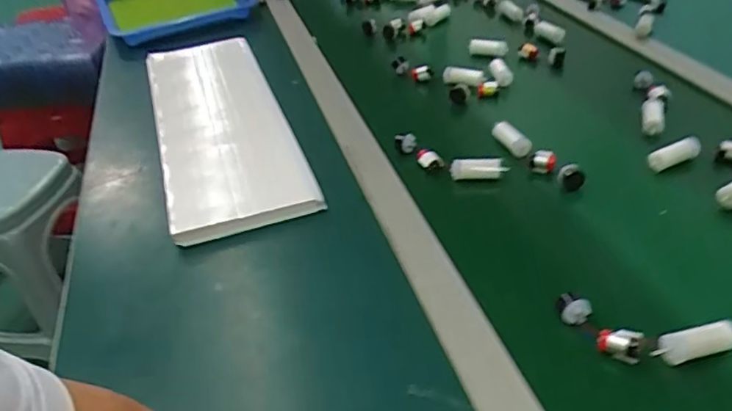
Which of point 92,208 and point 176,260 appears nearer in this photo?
point 176,260

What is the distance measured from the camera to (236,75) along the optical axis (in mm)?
798

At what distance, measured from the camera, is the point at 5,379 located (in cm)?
27.3

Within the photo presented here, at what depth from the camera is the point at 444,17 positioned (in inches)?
40.26

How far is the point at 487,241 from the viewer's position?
2.100ft

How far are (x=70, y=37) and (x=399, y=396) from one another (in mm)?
1579

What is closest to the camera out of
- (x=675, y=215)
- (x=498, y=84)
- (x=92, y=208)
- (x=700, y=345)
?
(x=700, y=345)

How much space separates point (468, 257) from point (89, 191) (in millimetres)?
449

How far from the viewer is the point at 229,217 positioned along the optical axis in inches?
22.78

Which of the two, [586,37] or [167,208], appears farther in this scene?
[586,37]

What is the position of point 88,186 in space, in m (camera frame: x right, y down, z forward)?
(-0.329, -0.023, 0.697)

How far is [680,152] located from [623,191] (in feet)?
0.28

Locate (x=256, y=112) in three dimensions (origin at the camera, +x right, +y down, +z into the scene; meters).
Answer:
(-0.142, -0.121, 0.765)

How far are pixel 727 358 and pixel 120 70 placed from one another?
88.2cm

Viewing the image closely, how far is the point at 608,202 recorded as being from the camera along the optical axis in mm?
579

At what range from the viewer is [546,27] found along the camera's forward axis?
89.9 cm

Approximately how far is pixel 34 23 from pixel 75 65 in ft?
1.28

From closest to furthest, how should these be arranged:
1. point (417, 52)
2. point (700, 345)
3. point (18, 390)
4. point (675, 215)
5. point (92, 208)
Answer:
1. point (18, 390)
2. point (700, 345)
3. point (675, 215)
4. point (92, 208)
5. point (417, 52)

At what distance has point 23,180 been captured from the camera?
128.7 cm

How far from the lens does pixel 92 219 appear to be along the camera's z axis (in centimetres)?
63.8

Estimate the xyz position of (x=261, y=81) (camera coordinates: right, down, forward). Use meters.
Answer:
(-0.143, -0.169, 0.803)

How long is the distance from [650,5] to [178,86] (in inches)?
28.70

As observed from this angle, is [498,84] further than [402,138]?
Yes
